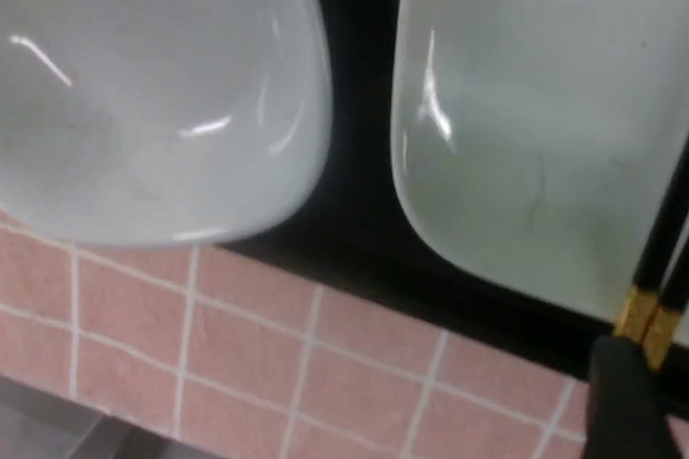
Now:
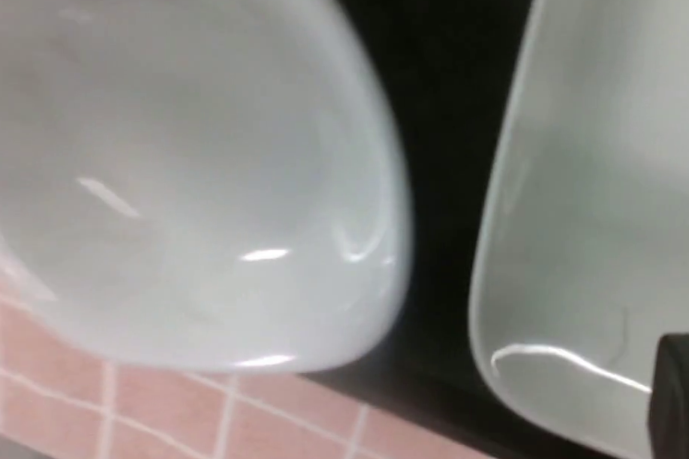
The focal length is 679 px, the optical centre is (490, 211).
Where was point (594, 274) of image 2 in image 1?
[508, 120]
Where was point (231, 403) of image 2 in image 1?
[191, 305]
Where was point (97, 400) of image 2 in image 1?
[64, 316]
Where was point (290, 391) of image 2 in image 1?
[246, 284]
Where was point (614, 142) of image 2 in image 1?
out of view
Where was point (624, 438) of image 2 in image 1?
[550, 281]
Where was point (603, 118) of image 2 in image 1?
out of view
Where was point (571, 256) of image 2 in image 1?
[483, 101]
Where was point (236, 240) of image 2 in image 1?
[172, 124]
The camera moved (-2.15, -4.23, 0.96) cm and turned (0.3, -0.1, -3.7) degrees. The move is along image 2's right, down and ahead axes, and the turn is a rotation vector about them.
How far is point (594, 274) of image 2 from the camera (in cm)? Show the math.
Same point in image 1: (508, 120)
Lens distortion: small
Corrected for the turn = (508, 120) rotated by (-0.3, 0.1, 3.7) degrees = (515, 125)
Parallax in y = 125 − 274 = -149 px
Pixels from centre = 125 − 211 = -86 px
Depth = (focal length × move down − pixels from centre × move ahead) ÷ parallax = (679 × (-4.23) − (-86) × 0.96) ÷ (-149) = (-2872.17 − (-82.56)) ÷ (-149) = -2789.61 ÷ (-149) = 18.7 cm
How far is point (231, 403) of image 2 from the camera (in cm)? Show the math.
Same point in image 1: (191, 305)
Lens distortion: small
Corrected for the turn = (191, 305) rotated by (-0.3, 0.1, 3.7) degrees = (187, 289)
Parallax in y = 289 − 403 = -114 px
Pixels from centre = 289 − 211 = 78 px
Depth = (focal length × move down − pixels from centre × move ahead) ÷ parallax = (679 × (-4.23) − 78 × 0.96) ÷ (-114) = (-2872.17 − 74.88) ÷ (-114) = -2947.05 ÷ (-114) = 25.9 cm
